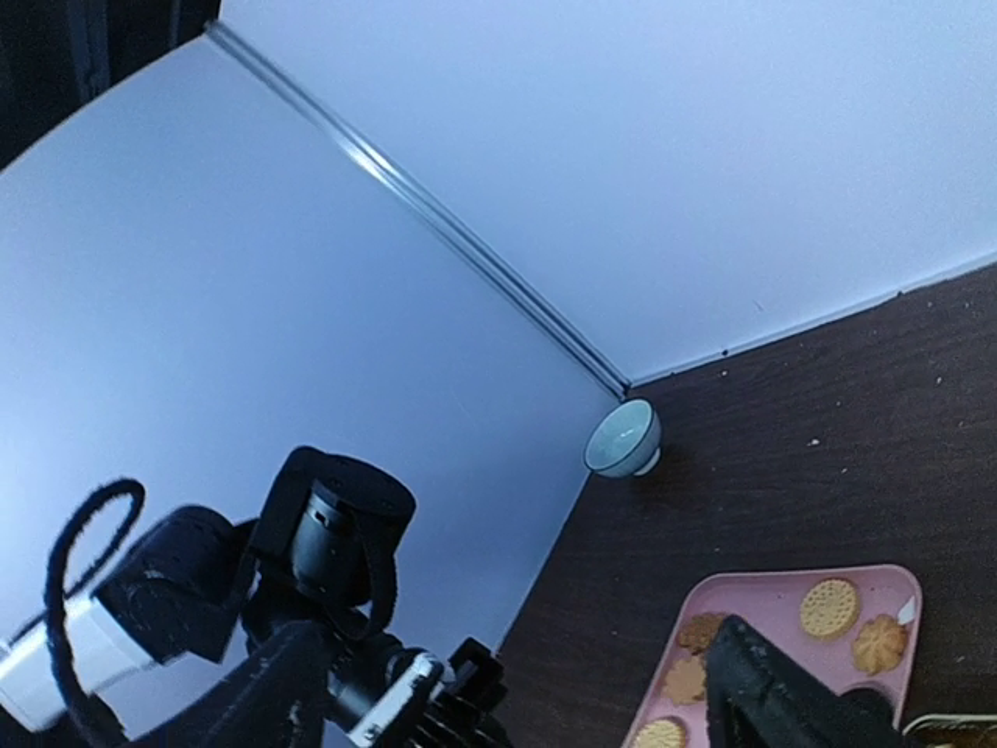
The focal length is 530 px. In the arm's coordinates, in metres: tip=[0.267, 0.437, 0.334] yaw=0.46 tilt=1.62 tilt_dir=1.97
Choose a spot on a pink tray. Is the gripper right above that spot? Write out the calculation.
Pink tray: pixel (767, 600)
Going straight down, the gripper lands: below the image
Offset right in the image ≈ -0.020 m
Offset up in the image ≈ 0.223 m
Image right, in the arm's axes = (cos(yaw), sin(yaw)) = (cos(0.46), sin(0.46)) = (0.896, 0.444)
Image up, in the arm's axes = (-sin(yaw), cos(yaw)) = (-0.444, 0.896)
Move = offset right × image right + offset up × image up = -0.020 × (0.896, 0.444) + 0.223 × (-0.444, 0.896) = (-0.117, 0.191) m
Target = tip + move = (0.267, 0.437) + (-0.117, 0.191) = (0.150, 0.628) m
Length of the move = √((-0.117)² + 0.191²) = 0.224 m
Lined up (within 0.02 m)? 0.224 ≥ 0.02, so no
